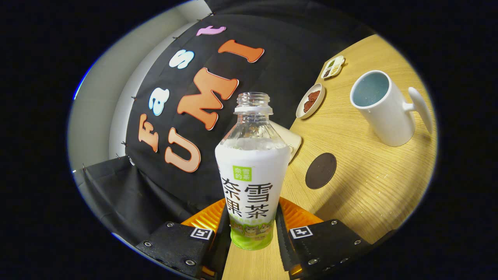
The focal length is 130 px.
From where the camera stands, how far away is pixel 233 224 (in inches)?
4.04

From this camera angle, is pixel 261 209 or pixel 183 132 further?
pixel 183 132

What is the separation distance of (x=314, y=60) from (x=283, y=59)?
207 mm

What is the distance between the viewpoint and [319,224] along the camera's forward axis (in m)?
0.07

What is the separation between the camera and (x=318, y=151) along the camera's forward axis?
1.043 ft

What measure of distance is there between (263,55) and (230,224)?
2.754 ft

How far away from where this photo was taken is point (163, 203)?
699 mm

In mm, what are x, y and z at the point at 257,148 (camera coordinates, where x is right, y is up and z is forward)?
(3, -2, 78)

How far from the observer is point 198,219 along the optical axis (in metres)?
0.09

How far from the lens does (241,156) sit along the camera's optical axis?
0.250ft

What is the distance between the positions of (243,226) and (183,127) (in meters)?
0.76

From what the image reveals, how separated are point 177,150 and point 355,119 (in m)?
0.92

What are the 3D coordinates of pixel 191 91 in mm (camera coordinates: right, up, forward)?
(-365, 373, 644)

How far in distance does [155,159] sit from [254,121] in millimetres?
1041

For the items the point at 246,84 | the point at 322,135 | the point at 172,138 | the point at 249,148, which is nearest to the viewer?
the point at 249,148

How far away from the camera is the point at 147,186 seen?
0.73 meters

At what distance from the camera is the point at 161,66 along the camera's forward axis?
0.63m

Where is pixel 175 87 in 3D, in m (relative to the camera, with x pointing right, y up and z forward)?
(-0.507, 0.440, 0.646)

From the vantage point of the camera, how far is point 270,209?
95mm

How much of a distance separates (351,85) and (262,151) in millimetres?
400

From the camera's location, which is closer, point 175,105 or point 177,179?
point 175,105

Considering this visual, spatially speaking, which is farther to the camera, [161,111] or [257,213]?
[161,111]

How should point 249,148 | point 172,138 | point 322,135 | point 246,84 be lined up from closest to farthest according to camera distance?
point 249,148 < point 322,135 < point 246,84 < point 172,138
